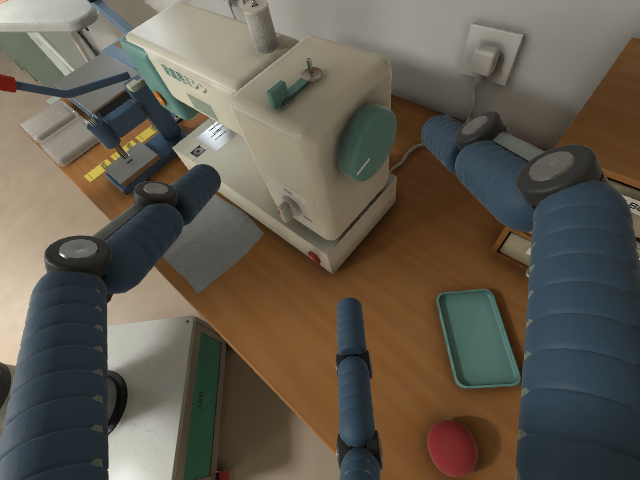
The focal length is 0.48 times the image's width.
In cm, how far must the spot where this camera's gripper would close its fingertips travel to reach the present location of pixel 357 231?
35.2

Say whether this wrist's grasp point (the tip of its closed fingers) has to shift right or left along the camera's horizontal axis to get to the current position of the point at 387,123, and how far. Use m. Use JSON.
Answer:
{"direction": "right", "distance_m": 0.068}

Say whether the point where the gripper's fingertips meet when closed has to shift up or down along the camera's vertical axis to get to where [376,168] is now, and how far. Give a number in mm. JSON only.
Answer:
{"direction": "up", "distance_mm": 75}

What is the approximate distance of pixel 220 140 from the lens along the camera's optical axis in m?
0.640

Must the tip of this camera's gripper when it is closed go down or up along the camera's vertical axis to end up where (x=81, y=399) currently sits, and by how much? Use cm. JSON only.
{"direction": "down", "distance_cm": 4.1}

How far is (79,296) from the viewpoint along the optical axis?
3.02 inches

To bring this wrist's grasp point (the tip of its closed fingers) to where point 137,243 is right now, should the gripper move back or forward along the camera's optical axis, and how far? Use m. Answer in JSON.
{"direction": "back", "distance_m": 0.068}

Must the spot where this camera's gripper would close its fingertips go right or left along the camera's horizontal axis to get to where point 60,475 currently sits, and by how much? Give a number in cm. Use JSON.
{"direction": "left", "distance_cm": 4.6}

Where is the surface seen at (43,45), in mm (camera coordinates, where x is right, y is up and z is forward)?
(-1761, 1239, 2036)

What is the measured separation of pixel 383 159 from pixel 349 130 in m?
0.075

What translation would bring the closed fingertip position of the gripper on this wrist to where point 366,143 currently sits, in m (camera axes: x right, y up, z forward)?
(0.044, 0.090, 0.167)

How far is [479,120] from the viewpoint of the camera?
10.5cm

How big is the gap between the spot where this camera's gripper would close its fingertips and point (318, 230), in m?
0.295

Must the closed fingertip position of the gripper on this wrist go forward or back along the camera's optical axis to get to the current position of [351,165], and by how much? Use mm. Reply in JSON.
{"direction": "forward", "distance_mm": 174}

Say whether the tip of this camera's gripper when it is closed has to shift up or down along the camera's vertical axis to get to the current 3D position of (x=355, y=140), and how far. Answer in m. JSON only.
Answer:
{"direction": "up", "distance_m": 0.091}

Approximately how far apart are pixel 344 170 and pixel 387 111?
75 mm

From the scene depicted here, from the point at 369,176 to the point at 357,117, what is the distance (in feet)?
0.247

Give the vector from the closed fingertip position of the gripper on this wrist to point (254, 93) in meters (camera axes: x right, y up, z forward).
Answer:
(-0.076, 0.148, 0.179)

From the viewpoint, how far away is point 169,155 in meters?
0.729

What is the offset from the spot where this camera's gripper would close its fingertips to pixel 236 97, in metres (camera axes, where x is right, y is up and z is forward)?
(-0.096, 0.145, 0.183)
